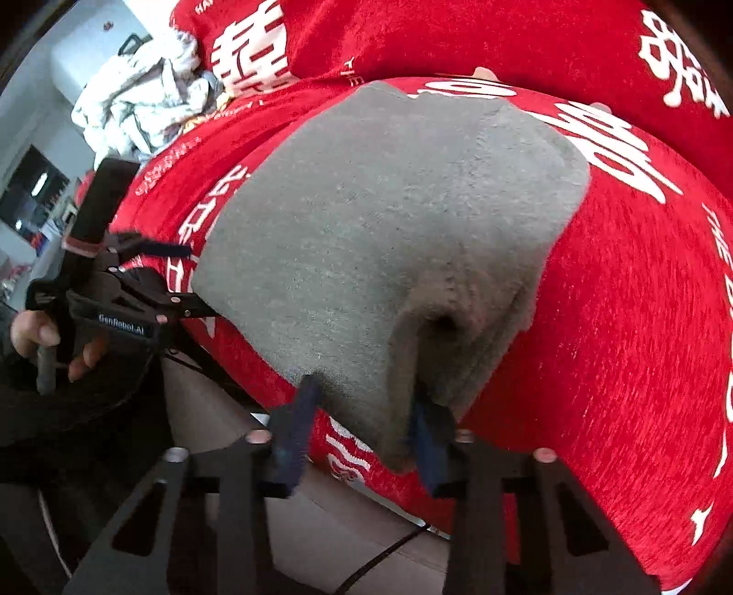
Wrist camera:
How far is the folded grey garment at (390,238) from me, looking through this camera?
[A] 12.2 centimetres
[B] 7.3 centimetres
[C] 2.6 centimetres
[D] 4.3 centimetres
A
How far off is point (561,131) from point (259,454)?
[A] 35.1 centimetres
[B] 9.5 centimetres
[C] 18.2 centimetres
A
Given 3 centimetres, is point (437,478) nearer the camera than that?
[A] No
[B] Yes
A
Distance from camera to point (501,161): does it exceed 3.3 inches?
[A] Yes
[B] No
A
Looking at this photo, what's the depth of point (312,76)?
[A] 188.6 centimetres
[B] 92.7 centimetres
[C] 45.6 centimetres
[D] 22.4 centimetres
C
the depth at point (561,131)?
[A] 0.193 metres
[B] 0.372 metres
A
